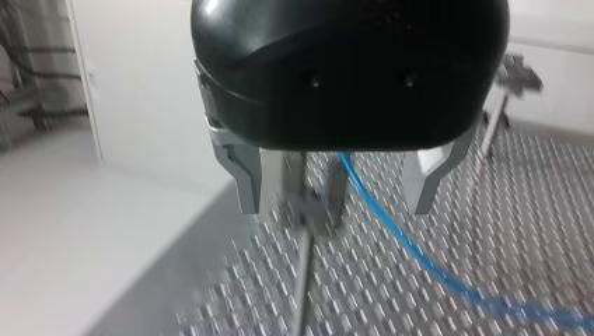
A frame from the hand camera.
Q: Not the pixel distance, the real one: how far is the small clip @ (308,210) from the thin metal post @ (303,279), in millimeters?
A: 49 mm
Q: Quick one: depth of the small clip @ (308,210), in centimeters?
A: 20.5 cm
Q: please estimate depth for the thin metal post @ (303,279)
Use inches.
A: 9.2 in
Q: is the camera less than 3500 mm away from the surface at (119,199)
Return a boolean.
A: True
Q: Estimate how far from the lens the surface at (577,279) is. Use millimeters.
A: 358 mm
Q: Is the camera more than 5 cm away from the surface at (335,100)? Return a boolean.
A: True
